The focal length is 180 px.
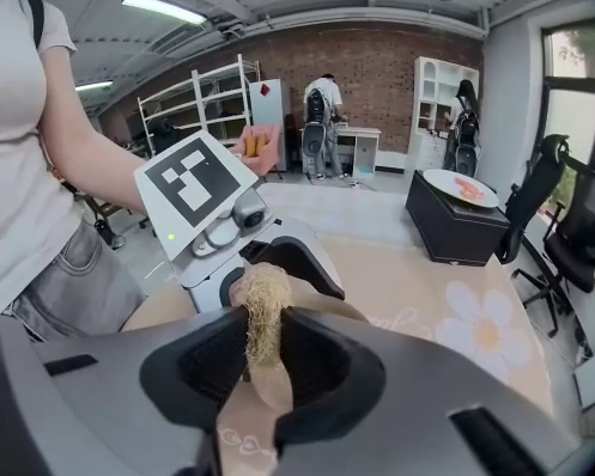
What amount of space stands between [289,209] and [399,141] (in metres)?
3.299

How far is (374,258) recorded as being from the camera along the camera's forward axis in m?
0.299

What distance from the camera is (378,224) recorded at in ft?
1.238

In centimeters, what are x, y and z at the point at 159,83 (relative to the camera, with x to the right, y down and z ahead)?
(-320.1, -372.4, 262.3)

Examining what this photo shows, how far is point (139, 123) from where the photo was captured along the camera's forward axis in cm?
280.3

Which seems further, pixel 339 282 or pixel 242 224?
pixel 339 282

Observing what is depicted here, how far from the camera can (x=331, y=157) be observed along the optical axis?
2601 mm

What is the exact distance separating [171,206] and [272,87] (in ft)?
9.899

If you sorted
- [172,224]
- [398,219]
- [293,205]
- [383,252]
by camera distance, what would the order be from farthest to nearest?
[293,205]
[398,219]
[383,252]
[172,224]

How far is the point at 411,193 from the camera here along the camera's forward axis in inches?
15.64

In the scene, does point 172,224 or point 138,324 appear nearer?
point 172,224

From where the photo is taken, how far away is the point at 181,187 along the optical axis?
102 mm

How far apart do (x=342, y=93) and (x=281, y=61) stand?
3.962ft

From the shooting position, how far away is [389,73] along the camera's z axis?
207.8 centimetres

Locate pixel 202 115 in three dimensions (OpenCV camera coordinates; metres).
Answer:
(-1.670, -2.234, 2.546)

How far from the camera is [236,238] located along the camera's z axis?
0.144 m

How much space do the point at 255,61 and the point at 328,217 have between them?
146.39 inches
